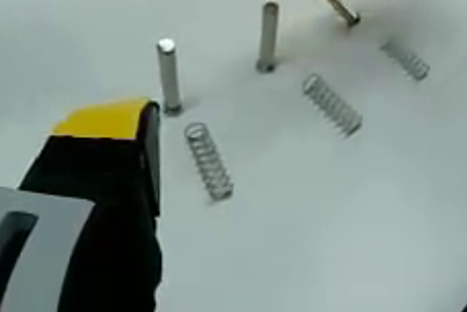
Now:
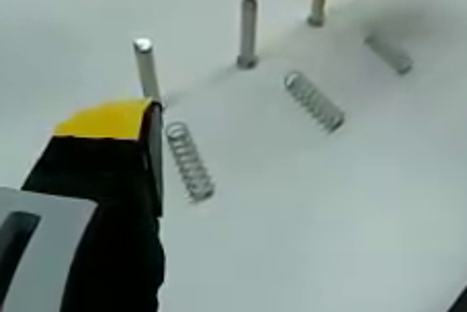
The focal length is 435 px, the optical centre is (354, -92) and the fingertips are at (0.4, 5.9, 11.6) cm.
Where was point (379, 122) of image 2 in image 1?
[394, 126]
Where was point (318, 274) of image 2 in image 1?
[332, 274]
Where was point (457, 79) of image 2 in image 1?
out of view
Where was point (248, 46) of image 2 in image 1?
[268, 49]
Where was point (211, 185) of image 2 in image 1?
[230, 185]
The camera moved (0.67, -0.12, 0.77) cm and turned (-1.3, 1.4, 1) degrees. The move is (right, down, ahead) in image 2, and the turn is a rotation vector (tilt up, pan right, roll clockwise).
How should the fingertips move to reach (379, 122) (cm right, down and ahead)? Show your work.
Match in image 1: (394, 126)
Lens distortion: too large to triangulate
Estimated depth: about 28.0 cm
Right of the camera: about 1.8 cm
Down from the camera: about 15.0 cm
From the fingertips = (right, down, depth) - fingertips = (1.8, 15.0, 28.0) - (0.4, 5.9, 11.6) = (1.4, 9.1, 16.4) cm
Would the fingertips close on that exact spot? no
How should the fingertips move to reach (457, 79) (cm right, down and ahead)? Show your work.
Match in image 1: out of view, so can't triangulate
Estimated depth: about 33.2 cm
Right of the camera: about 8.5 cm
Down from the camera: about 14.0 cm
From the fingertips = (right, down, depth) - fingertips = (8.5, 14.0, 33.2) - (0.4, 5.9, 11.6) = (8.1, 8.1, 21.6) cm
Would the fingertips close on that exact spot? no
